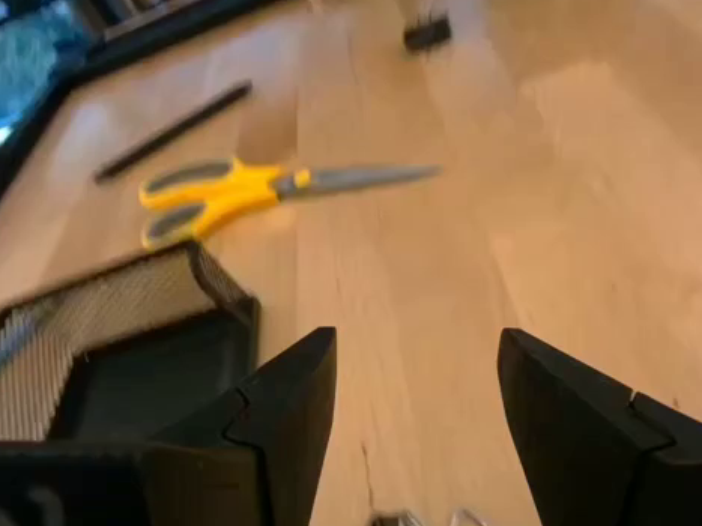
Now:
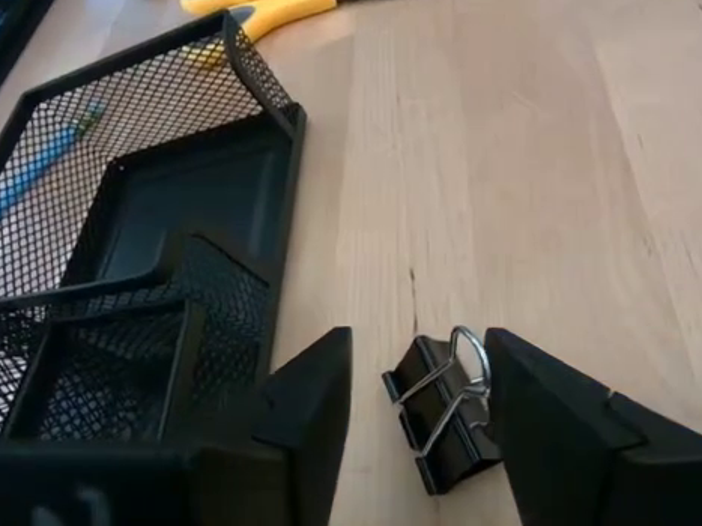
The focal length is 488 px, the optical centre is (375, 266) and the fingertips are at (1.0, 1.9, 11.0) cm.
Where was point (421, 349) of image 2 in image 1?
[378, 524]
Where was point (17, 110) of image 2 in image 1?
out of view
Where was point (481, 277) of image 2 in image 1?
[422, 448]
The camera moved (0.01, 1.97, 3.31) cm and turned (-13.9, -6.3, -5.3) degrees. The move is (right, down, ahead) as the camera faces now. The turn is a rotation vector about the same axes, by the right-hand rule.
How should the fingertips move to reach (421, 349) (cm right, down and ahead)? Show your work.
In image 1: (378, 524)
Lens distortion: small
Corrected for the turn = (378, 524) rotated by (13.9, 6.3, 5.3) degrees = (413, 390)
Disparity in y = 390 − 349 = 41 px
Pixels from centre = 390 − 266 = 124 px
Depth = (focal length × move down − pixels from centre × move ahead) ÷ disparity = (488 × 1.97 − 124 × 3.31) ÷ 41 = (961.36 − 410.44) ÷ 41 = 550.92 ÷ 41 = 13.4 cm
Right of the camera = (x − centre x) × depth ÷ focal length = (421 − 375) × 13.4 ÷ 488 = 1.3 cm
Down from the camera = (y − centre y) × depth ÷ focal length = (349 − 266) × 13.4 ÷ 488 = 2.3 cm
From the fingertips = (right, down, depth) − fingertips = (1.3, 2.3, 13.4) − (1.0, 1.9, 11.0) = (0.3, 0.4, 2.4) cm
Between the fingers? no
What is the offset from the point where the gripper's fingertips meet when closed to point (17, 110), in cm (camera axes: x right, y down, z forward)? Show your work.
In image 1: out of view, so can't triangulate
Estimated depth ≈ 19.2 cm
Right of the camera ≈ -14.3 cm
Down from the camera ≈ -6.2 cm
From the fingertips = (right, down, depth) − fingertips = (-14.3, -6.2, 19.2) − (1.0, 1.9, 11.0) = (-15.3, -8.1, 8.2) cm
Between the fingers? no
